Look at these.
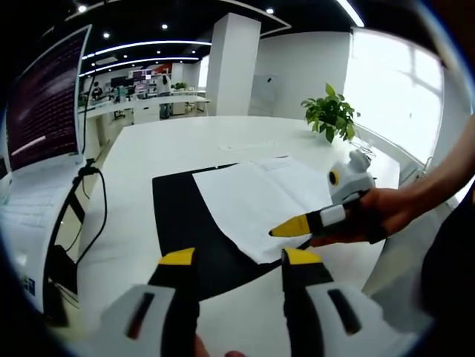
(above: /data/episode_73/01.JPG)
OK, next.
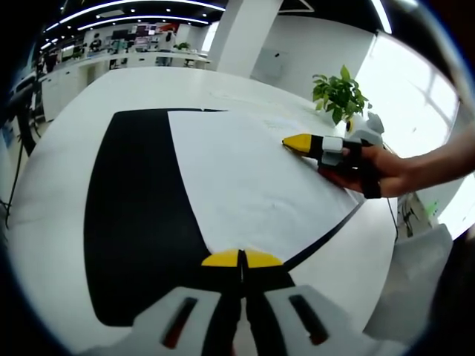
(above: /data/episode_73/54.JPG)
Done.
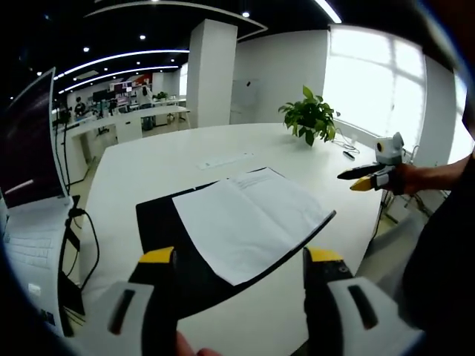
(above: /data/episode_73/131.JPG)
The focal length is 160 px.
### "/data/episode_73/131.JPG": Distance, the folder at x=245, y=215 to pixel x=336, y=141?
1353mm

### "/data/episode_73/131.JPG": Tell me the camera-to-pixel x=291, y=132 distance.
1271mm

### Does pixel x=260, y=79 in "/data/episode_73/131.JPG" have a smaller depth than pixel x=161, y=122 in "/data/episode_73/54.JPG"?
no

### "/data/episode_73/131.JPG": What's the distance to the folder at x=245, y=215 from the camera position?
374mm

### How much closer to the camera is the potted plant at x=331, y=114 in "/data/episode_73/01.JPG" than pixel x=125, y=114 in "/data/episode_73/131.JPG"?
1270mm

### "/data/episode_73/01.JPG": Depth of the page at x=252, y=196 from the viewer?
355mm

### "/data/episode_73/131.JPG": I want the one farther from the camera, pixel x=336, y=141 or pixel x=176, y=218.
pixel x=336, y=141

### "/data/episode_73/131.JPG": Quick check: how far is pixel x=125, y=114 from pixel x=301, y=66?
3248mm

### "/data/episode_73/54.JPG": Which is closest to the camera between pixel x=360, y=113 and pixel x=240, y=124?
pixel x=240, y=124

